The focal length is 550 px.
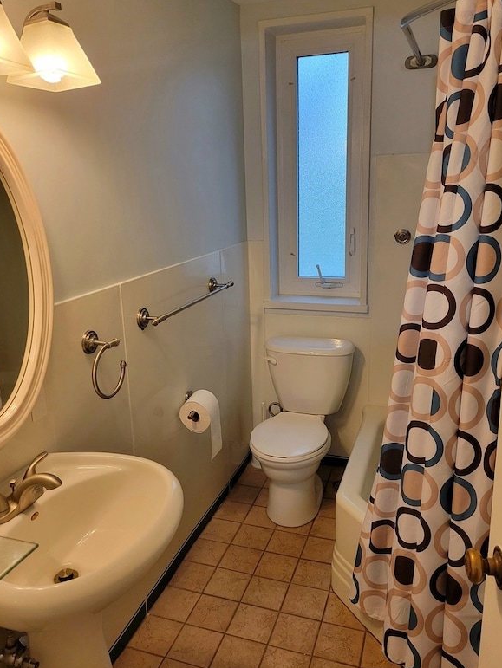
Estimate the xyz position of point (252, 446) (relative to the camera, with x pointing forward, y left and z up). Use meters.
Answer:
(2.51, -0.01, -0.51)

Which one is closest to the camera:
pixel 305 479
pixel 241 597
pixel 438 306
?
pixel 438 306

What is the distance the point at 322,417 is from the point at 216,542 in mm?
793

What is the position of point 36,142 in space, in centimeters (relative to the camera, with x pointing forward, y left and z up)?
(140, 55, 49)

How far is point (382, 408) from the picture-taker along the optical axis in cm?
284

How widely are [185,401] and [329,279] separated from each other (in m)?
1.16

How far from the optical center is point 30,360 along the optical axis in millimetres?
1370

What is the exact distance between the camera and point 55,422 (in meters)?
1.53

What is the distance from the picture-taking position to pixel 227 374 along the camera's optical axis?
2705 millimetres

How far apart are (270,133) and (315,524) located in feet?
6.32

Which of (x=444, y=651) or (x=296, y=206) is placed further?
(x=296, y=206)

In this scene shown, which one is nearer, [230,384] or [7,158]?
[7,158]

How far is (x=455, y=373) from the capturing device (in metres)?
1.49

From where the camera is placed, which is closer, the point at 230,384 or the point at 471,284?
the point at 471,284

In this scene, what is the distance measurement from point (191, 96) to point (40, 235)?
1122mm

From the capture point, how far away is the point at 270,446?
8.16 ft

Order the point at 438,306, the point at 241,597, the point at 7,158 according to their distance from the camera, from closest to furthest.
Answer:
the point at 7,158
the point at 438,306
the point at 241,597

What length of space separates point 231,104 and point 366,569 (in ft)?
6.79

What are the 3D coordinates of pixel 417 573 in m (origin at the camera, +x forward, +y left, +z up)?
(1.63, -0.49, -0.70)

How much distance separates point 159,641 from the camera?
1940mm

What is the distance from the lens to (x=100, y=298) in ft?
5.48

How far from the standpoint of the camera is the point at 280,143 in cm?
286

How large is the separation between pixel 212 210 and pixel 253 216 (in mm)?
467
